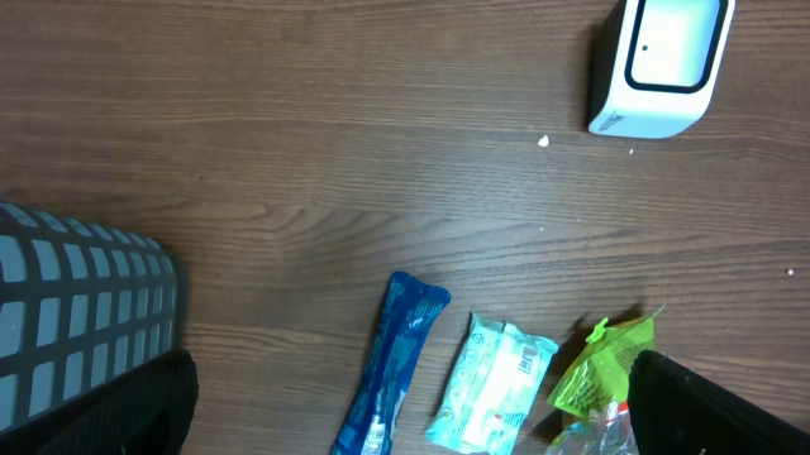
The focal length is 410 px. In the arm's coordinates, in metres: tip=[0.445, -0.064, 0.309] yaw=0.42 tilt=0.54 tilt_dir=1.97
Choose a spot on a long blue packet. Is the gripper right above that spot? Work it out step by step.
Long blue packet: pixel (418, 301)
Going straight down, the gripper lands at: (401, 291)
Error right in the image: about 0.015 m
Error up in the image: about -0.008 m
Image right, in the arm's axes = (cos(yaw), sin(yaw)) = (cos(0.42), sin(0.42)) = (0.913, 0.408)
Image up, in the arm's axes = (-sin(yaw), cos(yaw)) = (-0.408, 0.913)
Move = error right * image right + error up * image up = 0.015 * (0.913, 0.408) + (-0.008) * (-0.408, 0.913) = (0.017, -0.001) m
Target = tip + move = (0.445, -0.064) + (0.017, -0.001) = (0.462, -0.065) m
Length of the move = sqrt(0.017^2 + (-0.001)^2) = 0.017 m
Lined up (within 0.02 m)? 0.017 < 0.02, so yes
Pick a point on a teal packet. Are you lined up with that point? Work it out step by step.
Teal packet: pixel (504, 358)
Going straight down, the gripper lands at: (401, 291)
Error right in the image: about 0.095 m
Error up in the image: about -0.058 m
Image right, in the arm's axes = (cos(yaw), sin(yaw)) = (cos(0.42), sin(0.42)) = (0.913, 0.408)
Image up, in the arm's axes = (-sin(yaw), cos(yaw)) = (-0.408, 0.913)
Move = error right * image right + error up * image up = 0.095 * (0.913, 0.408) + (-0.058) * (-0.408, 0.913) = (0.110, -0.014) m
Target = tip + move = (0.445, -0.064) + (0.110, -0.014) = (0.555, -0.078) m
Length of the move = sqrt(0.110^2 + (-0.014)^2) = 0.111 m
Lined up (within 0.02 m)? 0.111 >= 0.02, so no
